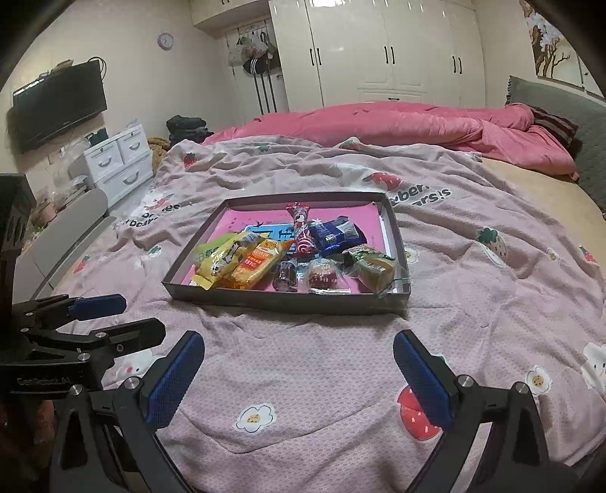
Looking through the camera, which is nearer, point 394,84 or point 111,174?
point 111,174

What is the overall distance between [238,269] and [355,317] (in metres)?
0.15

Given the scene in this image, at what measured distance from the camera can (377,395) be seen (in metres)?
0.17

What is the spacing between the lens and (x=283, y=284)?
259 mm

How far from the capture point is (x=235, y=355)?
8.65 inches

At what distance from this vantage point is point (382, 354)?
7.78 inches

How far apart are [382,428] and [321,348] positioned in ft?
0.32

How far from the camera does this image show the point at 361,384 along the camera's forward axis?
0.18 meters

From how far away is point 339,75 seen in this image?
6.108 feet

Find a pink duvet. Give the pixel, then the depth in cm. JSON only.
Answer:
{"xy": [398, 125], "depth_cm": 64.5}

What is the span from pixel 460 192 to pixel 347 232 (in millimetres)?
282

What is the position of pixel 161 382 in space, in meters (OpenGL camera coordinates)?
(-0.050, -0.042, -0.064)

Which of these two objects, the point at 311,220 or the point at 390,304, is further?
the point at 311,220

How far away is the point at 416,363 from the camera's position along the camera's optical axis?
0.271 feet

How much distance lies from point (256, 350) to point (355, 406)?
0.368 feet

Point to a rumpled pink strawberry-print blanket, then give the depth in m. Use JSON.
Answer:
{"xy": [474, 288], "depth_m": 0.216}

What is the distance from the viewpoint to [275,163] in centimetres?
57.2

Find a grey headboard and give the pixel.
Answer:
(591, 125)

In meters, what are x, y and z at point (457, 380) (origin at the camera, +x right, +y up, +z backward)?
(0.056, -0.041, -0.062)

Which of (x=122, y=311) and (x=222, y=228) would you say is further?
(x=222, y=228)
